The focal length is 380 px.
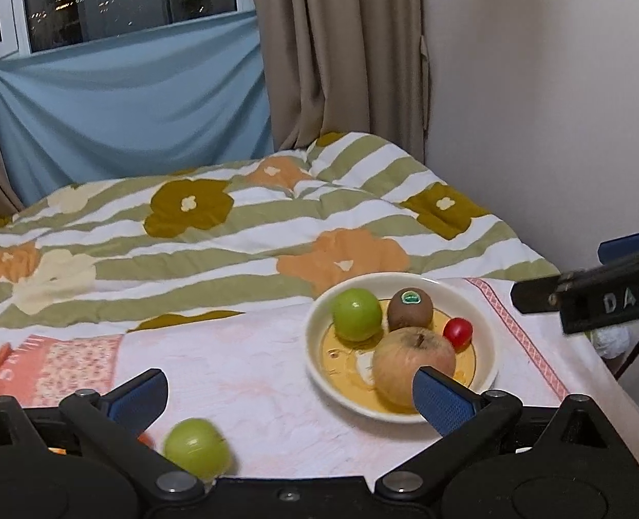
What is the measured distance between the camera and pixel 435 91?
1352 millimetres

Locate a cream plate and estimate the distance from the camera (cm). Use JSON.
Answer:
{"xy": [491, 339], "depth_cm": 35.5}

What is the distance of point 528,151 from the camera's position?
0.99 meters

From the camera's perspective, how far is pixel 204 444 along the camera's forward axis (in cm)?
25.3

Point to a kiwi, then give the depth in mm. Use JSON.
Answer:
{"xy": [409, 309], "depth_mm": 379}

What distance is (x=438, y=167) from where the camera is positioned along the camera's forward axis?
148.3cm

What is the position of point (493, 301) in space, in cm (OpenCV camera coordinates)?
(22.0, 5.0, 44.5)

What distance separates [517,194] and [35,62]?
1.80 meters

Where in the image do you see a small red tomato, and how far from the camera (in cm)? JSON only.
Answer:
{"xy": [458, 331], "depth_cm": 37.1}

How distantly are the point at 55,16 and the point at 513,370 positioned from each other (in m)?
1.75

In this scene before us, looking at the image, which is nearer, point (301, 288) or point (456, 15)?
point (301, 288)

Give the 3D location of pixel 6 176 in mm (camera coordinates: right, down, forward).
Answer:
(-1245, -367, 1142)

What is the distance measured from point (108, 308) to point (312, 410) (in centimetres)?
60.3

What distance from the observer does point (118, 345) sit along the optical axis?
396 mm

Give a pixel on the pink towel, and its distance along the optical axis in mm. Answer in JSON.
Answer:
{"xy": [219, 369], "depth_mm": 371}

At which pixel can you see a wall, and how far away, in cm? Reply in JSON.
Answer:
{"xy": [578, 81], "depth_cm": 73.6}

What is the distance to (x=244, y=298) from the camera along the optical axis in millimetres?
732

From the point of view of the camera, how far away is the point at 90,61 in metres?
1.14

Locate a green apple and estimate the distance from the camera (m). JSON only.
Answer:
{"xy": [357, 313], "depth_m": 0.373}

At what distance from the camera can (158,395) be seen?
12.5 cm

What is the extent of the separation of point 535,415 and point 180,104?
60.96 inches

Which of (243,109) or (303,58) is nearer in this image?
(303,58)

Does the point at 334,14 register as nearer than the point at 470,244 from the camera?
No
